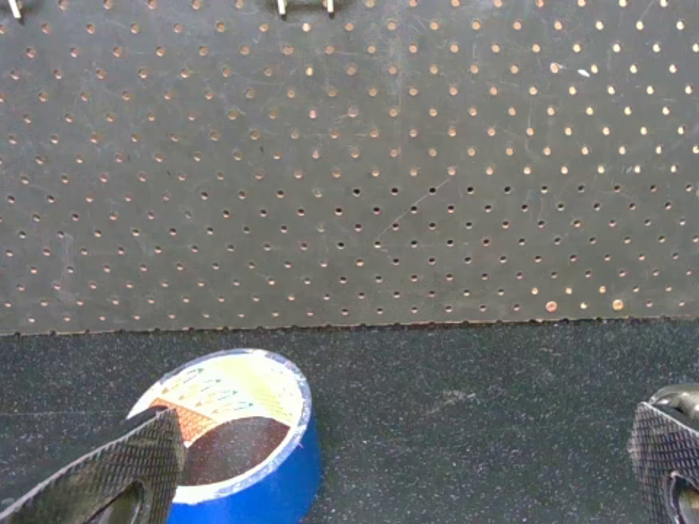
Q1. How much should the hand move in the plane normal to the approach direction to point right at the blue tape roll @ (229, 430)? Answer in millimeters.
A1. Left by 109 millimeters and down by 146 millimeters.

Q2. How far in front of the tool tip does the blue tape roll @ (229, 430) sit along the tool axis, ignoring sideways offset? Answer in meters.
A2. 0.128 meters.

